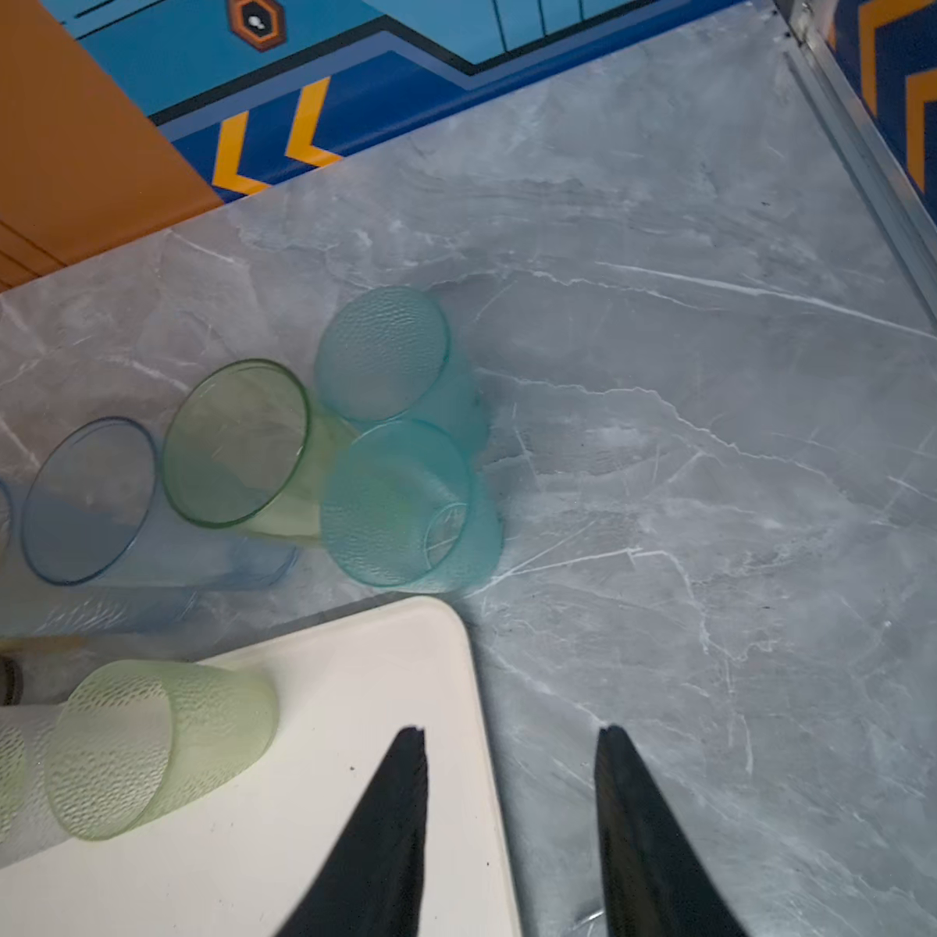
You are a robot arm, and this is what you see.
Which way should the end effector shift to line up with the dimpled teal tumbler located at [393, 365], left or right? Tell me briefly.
Left, as far as I can tell.
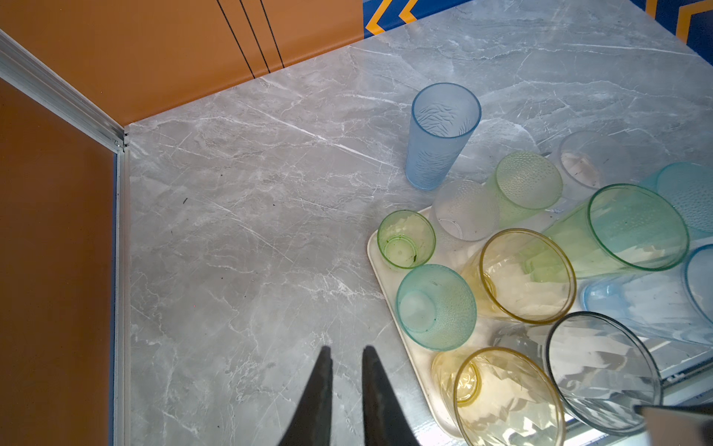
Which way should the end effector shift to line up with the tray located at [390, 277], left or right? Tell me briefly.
Right, as far as I can tell.
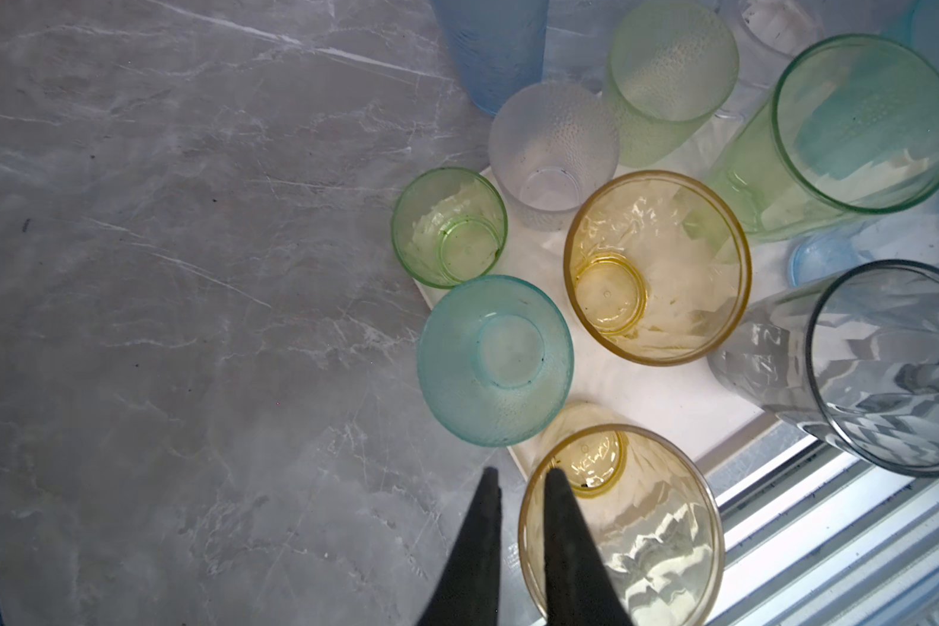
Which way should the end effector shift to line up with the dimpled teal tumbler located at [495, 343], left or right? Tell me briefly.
Left, as far as I can tell.
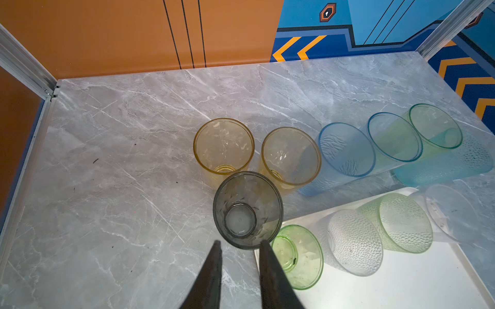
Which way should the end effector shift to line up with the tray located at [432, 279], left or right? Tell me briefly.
Right, as far as I can tell.
